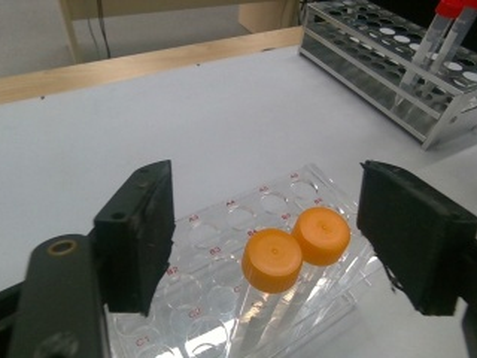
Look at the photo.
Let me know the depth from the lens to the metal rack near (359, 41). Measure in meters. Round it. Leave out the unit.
0.42
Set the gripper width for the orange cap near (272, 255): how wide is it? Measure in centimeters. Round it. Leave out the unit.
2
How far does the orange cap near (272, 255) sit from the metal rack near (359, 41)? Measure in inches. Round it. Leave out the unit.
16
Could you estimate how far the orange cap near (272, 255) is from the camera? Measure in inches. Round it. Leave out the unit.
4
